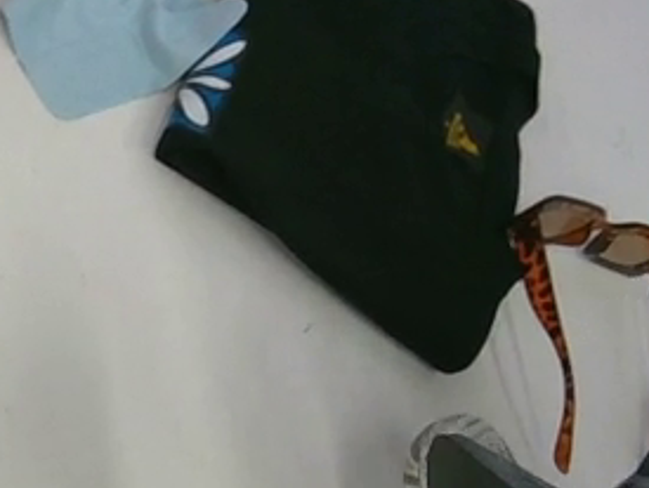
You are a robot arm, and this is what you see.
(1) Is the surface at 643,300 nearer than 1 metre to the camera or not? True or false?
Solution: True.
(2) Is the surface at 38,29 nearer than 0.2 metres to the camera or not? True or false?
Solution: False.
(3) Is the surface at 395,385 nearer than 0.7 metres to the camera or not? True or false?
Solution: True.
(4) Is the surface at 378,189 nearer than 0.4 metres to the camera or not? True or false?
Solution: False.
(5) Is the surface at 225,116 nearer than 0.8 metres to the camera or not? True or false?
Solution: True.
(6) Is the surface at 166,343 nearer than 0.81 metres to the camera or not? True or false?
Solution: True.
